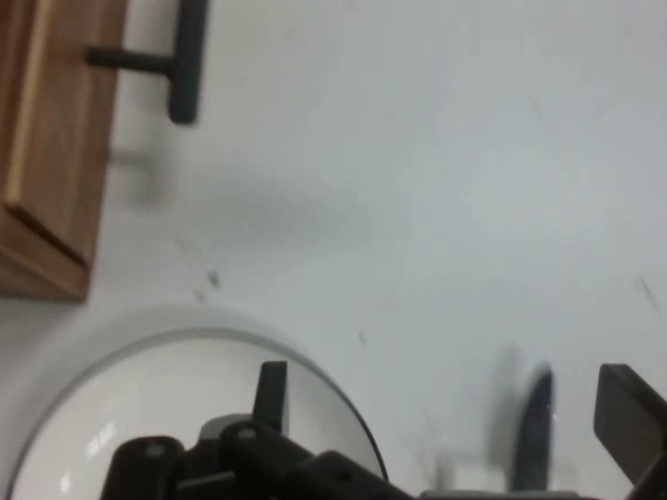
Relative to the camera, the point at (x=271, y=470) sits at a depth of 5 inches.
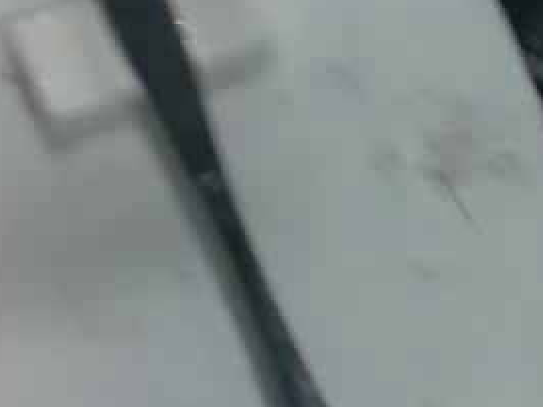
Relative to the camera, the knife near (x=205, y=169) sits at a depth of 15 inches.
